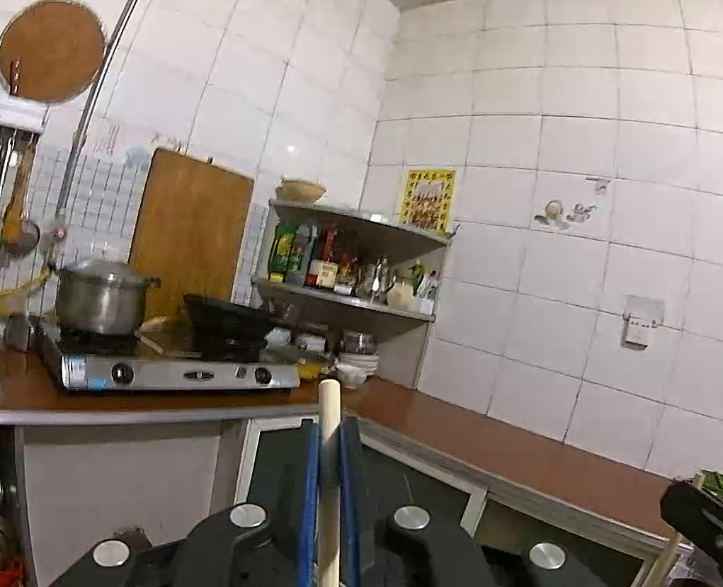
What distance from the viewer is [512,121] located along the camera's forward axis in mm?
1690

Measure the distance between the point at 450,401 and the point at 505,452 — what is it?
536 mm

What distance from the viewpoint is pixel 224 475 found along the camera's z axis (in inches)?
43.17

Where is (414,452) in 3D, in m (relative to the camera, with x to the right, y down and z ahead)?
(0.147, 0.423, 1.116)

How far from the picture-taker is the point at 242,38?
58.12 inches

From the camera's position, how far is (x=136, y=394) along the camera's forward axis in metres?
0.913

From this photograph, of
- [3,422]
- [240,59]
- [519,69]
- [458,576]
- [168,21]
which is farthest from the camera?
[519,69]

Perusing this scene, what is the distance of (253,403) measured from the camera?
3.645ft

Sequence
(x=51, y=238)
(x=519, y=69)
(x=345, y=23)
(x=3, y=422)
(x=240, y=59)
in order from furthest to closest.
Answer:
(x=345, y=23)
(x=519, y=69)
(x=240, y=59)
(x=51, y=238)
(x=3, y=422)

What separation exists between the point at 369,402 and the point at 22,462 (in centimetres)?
107.7

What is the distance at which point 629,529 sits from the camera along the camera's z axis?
0.735m

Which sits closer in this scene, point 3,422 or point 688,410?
point 3,422

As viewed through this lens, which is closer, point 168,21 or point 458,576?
point 458,576

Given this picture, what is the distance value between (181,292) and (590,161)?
1.599 meters

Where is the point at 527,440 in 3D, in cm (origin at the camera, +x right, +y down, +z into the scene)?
(57.7, 48.9, 136.4)

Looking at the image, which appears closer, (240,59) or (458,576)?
(458,576)

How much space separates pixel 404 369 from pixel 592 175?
111.5 cm

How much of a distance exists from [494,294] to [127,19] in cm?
167.7

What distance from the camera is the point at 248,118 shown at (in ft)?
5.184

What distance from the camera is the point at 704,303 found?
1.151 meters

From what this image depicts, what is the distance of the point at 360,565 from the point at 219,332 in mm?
1234

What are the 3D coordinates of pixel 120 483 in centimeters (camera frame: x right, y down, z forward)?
(-58.2, 45.7, 87.2)

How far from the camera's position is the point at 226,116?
150.5 cm
